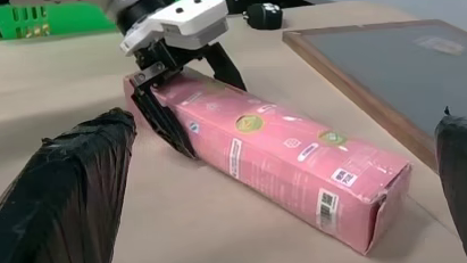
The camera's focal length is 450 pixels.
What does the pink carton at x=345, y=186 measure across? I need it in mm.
63
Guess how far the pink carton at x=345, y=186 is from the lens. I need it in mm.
289
